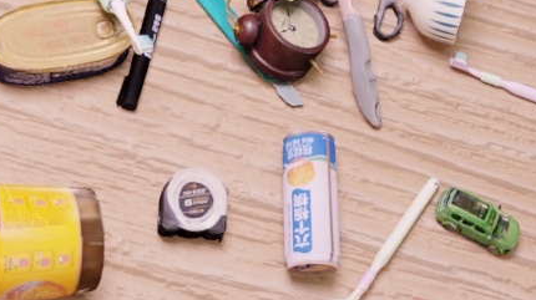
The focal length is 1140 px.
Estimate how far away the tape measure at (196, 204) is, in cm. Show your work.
Edges: (192, 168), (192, 237)
Actual size: about 6.7 cm
Apparent size = 237 - 168 = 69 px
Distance = focal length * actual size / apparent size = 1140 * 6.7 / 69 = 110.7 cm
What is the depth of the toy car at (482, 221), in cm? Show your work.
Edges: (437, 199), (518, 240)
Actual size: about 9.2 cm
Apparent size = sqrt((518 - 437)^2 + (240 - 199)^2) = 91 px
Distance = focal length * actual size / apparent size = 1140 * 9.2 / 91 = 115.3 cm
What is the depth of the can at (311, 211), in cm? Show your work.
Edges: (310, 132), (312, 273)
Actual size: about 13.8 cm
Apparent size = sqrt((312 - 310)^2 + (273 - 132)^2) = 141 px
Distance = focal length * actual size / apparent size = 1140 * 13.8 / 141 = 111.6 cm
